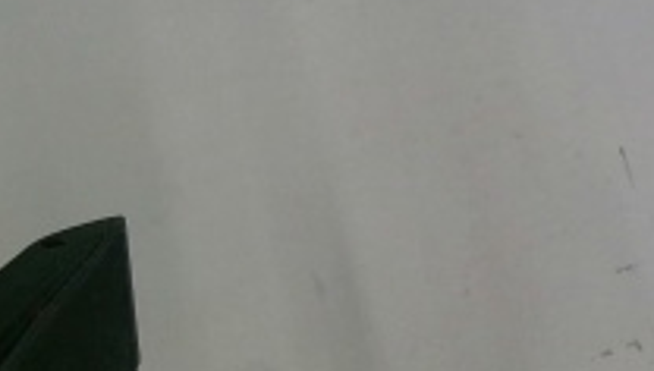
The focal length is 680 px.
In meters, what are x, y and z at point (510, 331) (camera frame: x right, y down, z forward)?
(0.065, 0.051, 0.235)

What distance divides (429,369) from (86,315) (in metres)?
0.168

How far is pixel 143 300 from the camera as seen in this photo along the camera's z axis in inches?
9.35

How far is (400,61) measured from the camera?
0.261m

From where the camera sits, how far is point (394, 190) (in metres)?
0.248

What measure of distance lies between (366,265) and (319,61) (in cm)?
8.0

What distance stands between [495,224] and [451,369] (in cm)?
5.4

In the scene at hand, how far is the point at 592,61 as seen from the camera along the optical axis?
0.262 metres

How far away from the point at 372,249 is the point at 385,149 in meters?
0.038

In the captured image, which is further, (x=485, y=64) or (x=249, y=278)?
(x=485, y=64)

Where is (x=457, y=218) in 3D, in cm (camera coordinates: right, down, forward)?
(4.7, 1.2, 24.5)

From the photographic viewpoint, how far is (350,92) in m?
0.258

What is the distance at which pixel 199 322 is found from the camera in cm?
23.5

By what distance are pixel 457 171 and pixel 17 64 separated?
16.9 centimetres

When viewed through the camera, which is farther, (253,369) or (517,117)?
(517,117)

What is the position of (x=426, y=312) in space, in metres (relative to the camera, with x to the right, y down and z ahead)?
(0.035, 0.045, 0.236)

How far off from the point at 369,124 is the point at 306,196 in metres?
0.036

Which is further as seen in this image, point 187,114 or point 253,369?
point 187,114

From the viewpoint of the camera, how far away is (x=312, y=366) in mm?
232

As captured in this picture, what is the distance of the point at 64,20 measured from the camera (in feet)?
0.868

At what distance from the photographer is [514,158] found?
25.1 cm
